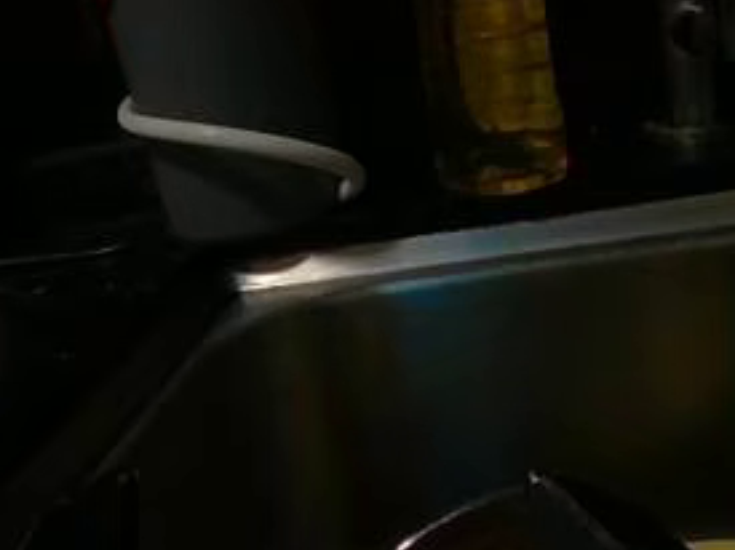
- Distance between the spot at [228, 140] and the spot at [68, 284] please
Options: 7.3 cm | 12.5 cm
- 12.5 cm
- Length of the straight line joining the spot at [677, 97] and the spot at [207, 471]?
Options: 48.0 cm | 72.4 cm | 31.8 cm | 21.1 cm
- 31.8 cm
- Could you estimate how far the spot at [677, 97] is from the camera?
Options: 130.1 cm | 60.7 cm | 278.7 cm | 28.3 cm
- 60.7 cm
